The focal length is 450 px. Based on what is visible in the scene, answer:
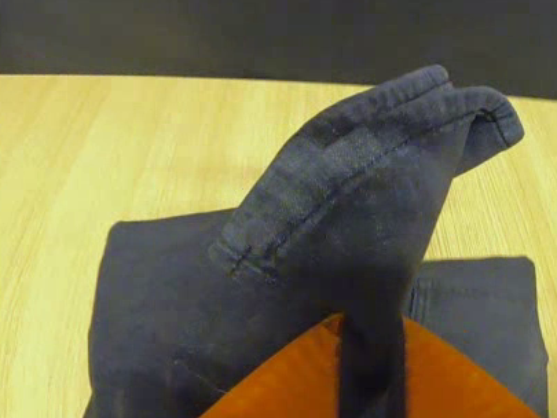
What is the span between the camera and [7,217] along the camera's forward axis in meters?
0.418

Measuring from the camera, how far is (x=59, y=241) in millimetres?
407

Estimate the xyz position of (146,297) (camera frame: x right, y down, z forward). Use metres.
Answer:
(-0.114, 0.087, 0.358)

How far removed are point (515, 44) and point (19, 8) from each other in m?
0.620

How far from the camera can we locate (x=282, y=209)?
6.11 inches

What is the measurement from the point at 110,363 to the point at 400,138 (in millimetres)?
307

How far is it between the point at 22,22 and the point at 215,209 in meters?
0.385

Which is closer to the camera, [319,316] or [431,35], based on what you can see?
[319,316]

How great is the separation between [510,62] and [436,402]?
1.612ft

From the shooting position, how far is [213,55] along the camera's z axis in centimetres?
49.4

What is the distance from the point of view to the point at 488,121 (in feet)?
0.529

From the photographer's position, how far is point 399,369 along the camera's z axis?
0.380 feet

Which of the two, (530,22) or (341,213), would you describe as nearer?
(341,213)

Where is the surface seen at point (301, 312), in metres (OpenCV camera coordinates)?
(0.008, 0.045, 0.164)

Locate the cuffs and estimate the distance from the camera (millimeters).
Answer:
(376, 161), 148 millimeters

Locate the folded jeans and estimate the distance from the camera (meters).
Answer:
(154, 314), 0.347 meters

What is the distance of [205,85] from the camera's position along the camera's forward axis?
0.526 meters

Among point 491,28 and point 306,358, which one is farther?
point 491,28

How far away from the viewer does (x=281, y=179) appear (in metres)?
0.156
